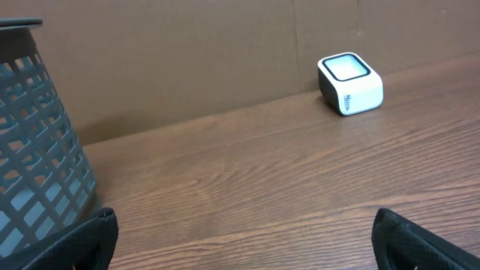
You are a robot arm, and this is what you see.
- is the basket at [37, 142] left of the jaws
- Yes.
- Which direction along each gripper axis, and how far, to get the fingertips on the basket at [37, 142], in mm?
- Using the gripper's own axes, the move from the fingertips to the basket at [37, 142] is 234 millimeters to the left, 58 millimeters down and 175 millimeters forward.
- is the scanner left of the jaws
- No.
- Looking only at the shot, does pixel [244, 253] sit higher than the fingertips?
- No.
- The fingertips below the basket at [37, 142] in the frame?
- Yes.
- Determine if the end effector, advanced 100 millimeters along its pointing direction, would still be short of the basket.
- Yes.
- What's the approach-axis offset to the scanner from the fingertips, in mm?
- To be level with the scanner, the gripper must still advance 373 millimeters.
